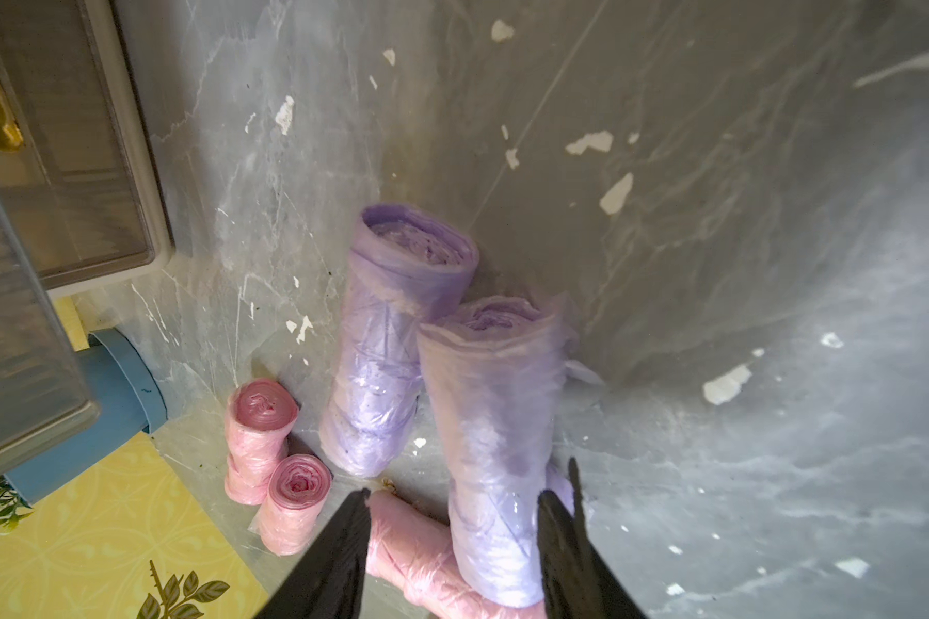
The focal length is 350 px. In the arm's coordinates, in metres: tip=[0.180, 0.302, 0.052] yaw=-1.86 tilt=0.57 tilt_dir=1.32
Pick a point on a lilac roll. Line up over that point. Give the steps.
Lilac roll: pixel (411, 259)
Where the gripper would land: (469, 473)
Gap right in the picture ≈ -0.024 m
Gap up in the picture ≈ 0.056 m
Picture right, in the arm's axes = (cos(yaw), sin(yaw)) = (cos(-1.86), sin(-1.86)) = (-0.285, -0.958)
Picture up, in the arm's axes = (-sin(yaw), cos(yaw)) = (0.958, -0.285)
Move = gap right * picture right + gap up * picture up = -0.024 * (-0.285, -0.958) + 0.056 * (0.958, -0.285) = (0.060, 0.007) m
Target = tip + move = (0.180, 0.302) + (0.060, 0.007) = (0.240, 0.309) m
Length of the move = sqrt(0.060^2 + 0.007^2) = 0.060 m
Lined up before the move (within 0.02 m)? 0.060 >= 0.02, so no
